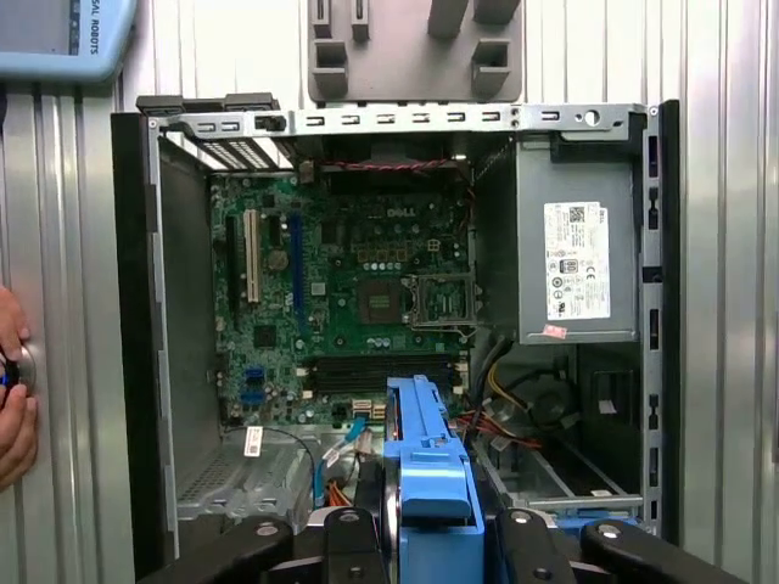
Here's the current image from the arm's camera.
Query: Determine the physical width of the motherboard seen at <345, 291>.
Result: 0.245 m.
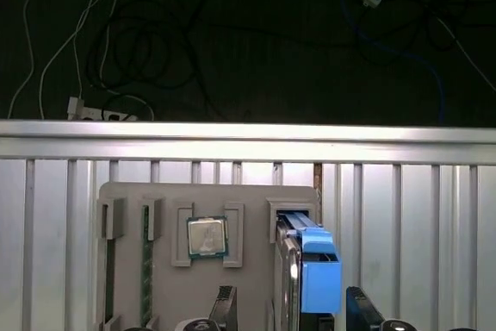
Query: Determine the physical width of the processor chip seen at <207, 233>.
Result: 0.035 m.
